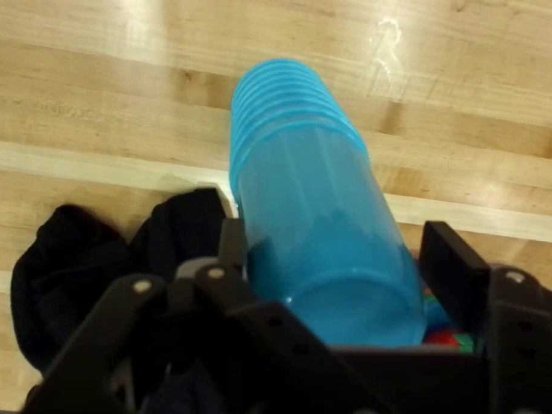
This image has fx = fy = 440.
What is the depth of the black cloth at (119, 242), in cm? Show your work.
Physical span ~ 16.6 cm
Opposite edges: (12, 316), (199, 189)
Span in pixels = sqrt((199 - 12)**2 + (316 - 189)**2) = 226 px
Depth = focal length * physical span / span in pixels = 440 * 16.6 / 226 = 32.3 cm
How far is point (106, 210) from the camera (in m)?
0.379
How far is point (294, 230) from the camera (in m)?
0.145
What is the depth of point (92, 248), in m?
0.354
